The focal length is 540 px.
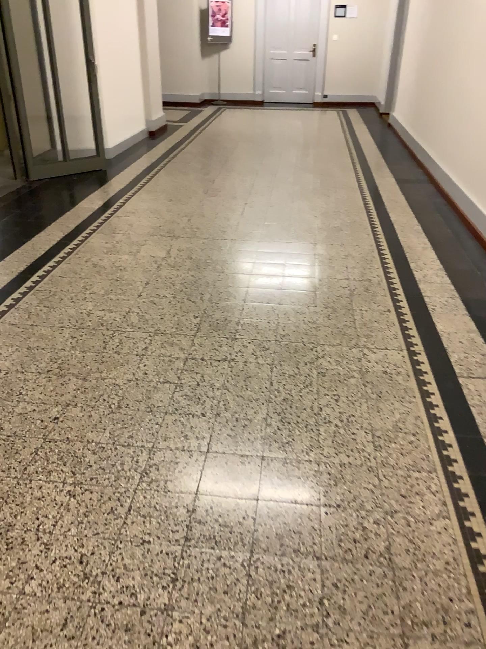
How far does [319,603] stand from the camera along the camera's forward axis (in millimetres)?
1425

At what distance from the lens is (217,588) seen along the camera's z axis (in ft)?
4.80

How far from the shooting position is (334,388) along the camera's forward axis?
2.29 metres

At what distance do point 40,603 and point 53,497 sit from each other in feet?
1.22

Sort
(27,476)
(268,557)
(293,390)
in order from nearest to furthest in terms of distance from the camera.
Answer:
(268,557) → (27,476) → (293,390)

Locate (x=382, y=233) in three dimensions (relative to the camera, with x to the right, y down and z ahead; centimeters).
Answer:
(104, -62, 400)

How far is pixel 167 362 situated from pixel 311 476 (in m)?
0.91

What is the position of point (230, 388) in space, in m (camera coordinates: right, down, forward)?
(-0.05, 0.30, 2.29)

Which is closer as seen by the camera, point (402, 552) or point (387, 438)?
point (402, 552)

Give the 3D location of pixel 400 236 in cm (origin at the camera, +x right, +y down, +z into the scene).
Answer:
(115, -59, 394)

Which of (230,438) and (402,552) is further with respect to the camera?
(230,438)

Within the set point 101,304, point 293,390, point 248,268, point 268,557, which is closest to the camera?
point 268,557

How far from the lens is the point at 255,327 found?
2742 millimetres

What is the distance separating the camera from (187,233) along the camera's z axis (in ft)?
13.0

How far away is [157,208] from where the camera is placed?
4504 millimetres

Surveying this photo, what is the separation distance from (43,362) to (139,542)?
114 centimetres

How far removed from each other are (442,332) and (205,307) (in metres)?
1.23

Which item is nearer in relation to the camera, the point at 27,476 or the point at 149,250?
the point at 27,476

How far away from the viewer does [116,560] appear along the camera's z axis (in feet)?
5.03

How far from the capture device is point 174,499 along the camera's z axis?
1736mm

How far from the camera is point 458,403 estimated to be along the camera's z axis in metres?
2.19

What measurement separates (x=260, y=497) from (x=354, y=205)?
3367mm

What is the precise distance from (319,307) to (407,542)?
1527 millimetres
